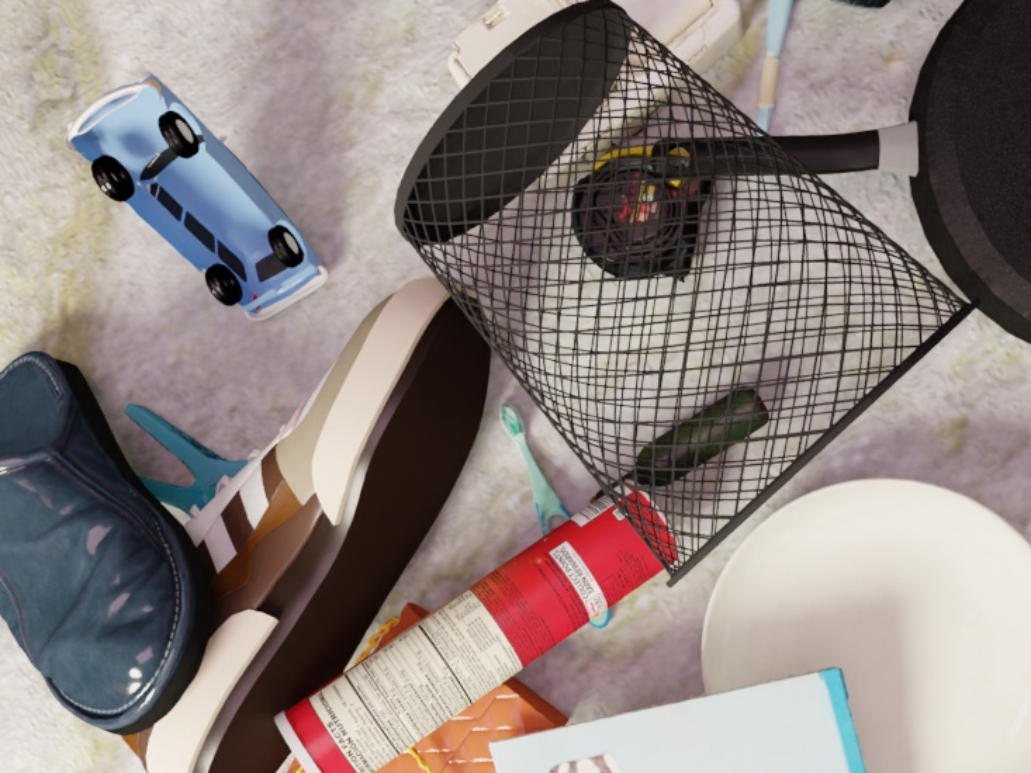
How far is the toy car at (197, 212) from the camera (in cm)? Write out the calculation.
Edge pixels: (96, 101), (297, 300)
Real span ≈ 14.9 cm
Span in the image = √((297 − 96)² + (300 − 101)²) = 283 px
Focal length ≈ 1290 px
Distance = focal length × real span ÷ span in the image = 1290 × 14.9 ÷ 283 = 67.9 cm
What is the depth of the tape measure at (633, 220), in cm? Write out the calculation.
Edge pixels: (573, 191), (711, 191)
Real span ≈ 7.4 cm
Span in the image = 711 − 573 = 138 px
Distance = focal length × real span ÷ span in the image = 1290 × 7.4 ÷ 138 = 69.2 cm
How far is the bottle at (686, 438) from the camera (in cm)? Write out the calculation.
Edge pixels: (622, 485), (762, 400)
Real span ≈ 8.7 cm
Span in the image = √((762 − 622)² + (485 − 400)²) = 164 px
Distance = focal length × real span ÷ span in the image = 1290 × 8.7 ÷ 164 = 68.4 cm
